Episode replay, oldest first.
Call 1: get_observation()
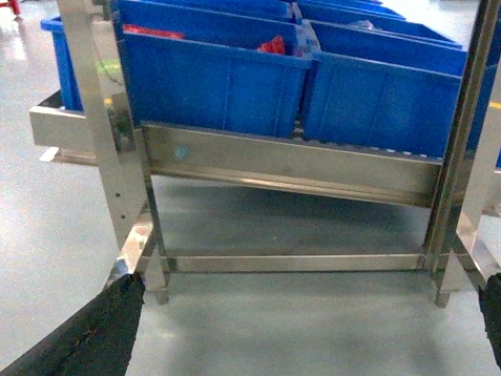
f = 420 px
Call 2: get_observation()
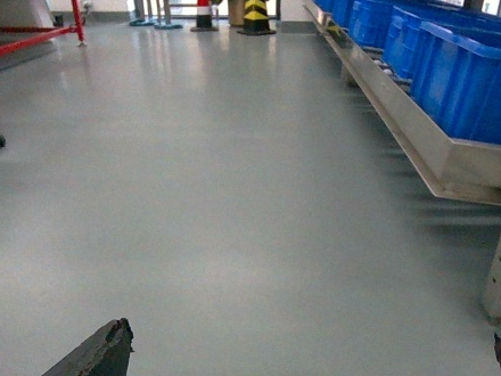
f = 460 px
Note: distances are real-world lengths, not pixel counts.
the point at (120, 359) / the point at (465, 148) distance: 77.9 centimetres
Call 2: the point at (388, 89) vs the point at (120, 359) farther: the point at (388, 89)
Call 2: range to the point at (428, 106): 96.1 centimetres
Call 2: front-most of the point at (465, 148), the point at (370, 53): the point at (465, 148)
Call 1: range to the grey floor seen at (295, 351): 75.7 centimetres
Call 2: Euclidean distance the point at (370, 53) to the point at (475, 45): 79.4 centimetres
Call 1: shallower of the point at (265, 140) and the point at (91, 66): the point at (91, 66)
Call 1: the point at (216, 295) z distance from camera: 88.4 centimetres
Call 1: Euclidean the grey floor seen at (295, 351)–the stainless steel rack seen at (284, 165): 34.4 centimetres
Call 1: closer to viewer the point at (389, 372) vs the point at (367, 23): the point at (389, 372)
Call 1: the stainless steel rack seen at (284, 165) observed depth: 81.1 centimetres
